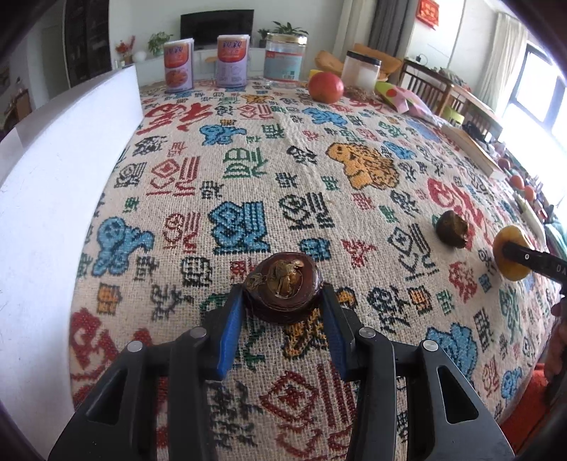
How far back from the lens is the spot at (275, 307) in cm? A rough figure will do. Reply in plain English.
Relative to the camera, the spot at (275, 307) sits at a depth of 10 centimetres.
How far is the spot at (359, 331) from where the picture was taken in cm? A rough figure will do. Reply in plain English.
The camera is separated from the spot at (359, 331) by 8 centimetres.
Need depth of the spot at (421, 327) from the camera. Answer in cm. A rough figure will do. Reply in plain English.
The spot at (421, 327) sits 13 centimetres from the camera.
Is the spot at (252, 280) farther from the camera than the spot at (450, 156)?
No.
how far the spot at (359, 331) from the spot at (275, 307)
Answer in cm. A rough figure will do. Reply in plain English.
The distance of the spot at (359, 331) from the spot at (275, 307) is about 4 centimetres.
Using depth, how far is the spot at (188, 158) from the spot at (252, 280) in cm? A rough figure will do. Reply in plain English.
From the spot at (188, 158) to the spot at (252, 280) it is 17 centimetres.
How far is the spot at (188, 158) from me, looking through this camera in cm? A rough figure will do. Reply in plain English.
The scene depth at the spot at (188, 158) is 21 centimetres.
